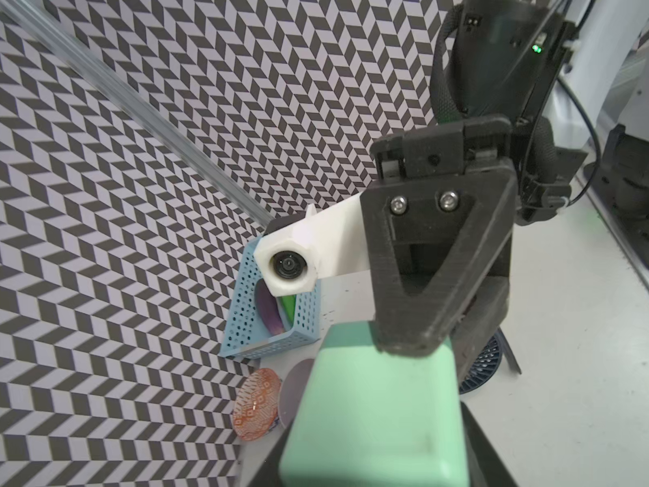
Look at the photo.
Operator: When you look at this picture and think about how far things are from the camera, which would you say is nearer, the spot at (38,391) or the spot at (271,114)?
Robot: The spot at (38,391)
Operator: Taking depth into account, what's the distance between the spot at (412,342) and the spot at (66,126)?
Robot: 25.6 inches
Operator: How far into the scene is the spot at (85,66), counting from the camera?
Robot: 20.9 inches
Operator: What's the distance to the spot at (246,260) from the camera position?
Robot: 28.0 inches
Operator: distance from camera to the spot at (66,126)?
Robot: 19.8 inches
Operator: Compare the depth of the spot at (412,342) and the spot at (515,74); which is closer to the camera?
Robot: The spot at (412,342)
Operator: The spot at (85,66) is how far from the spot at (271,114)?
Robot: 12.1 inches
